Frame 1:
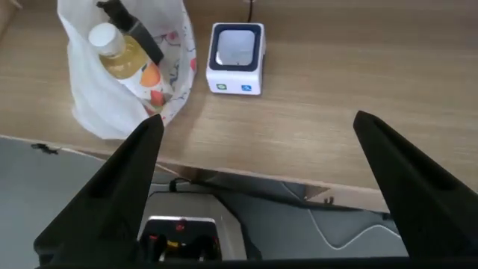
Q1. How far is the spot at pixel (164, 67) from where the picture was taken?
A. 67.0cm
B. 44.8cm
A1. B

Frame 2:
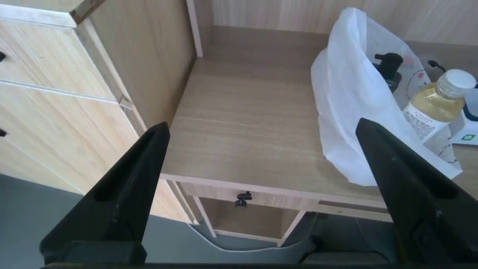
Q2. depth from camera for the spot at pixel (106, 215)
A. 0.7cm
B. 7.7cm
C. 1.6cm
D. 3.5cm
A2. B

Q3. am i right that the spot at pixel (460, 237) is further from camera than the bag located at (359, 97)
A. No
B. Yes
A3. A

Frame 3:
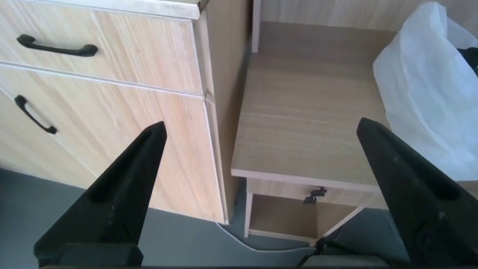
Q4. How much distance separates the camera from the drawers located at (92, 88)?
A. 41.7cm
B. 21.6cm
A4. A

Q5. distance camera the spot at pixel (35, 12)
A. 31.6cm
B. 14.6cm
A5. A

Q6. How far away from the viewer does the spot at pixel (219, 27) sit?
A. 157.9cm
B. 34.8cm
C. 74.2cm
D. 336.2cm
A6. B

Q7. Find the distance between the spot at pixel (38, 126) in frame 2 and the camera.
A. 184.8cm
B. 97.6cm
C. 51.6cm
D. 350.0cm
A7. C

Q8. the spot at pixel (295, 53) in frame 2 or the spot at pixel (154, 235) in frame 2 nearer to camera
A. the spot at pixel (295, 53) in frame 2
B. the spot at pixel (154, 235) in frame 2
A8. A

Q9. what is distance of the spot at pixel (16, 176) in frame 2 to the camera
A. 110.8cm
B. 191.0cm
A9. A

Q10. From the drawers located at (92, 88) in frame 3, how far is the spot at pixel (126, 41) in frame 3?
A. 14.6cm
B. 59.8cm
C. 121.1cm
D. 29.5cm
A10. A

